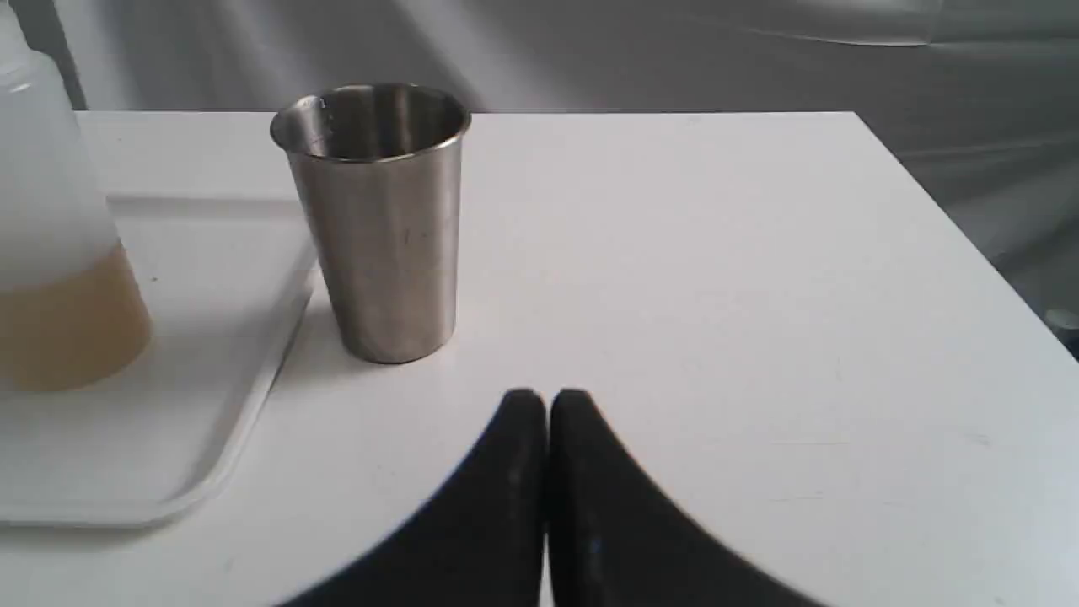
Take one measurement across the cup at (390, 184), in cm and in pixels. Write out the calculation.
Actual size ≈ 13.5 cm
Edge pixels: (356, 85), (446, 341)
Size in the image = √((446 - 356)² + (341 - 85)²) = 271 px
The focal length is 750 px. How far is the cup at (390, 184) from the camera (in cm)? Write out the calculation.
Distance from the camera = focal length · actual size / size in the image = 750 · 13.5 / 271 = 37.4 cm
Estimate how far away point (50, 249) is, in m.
0.325
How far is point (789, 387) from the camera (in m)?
0.377
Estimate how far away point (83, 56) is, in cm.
86.1
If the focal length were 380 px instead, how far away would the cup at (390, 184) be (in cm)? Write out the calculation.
Distance from the camera = focal length · actual size / size in the image = 380 · 13.5 / 271 = 18.9 cm
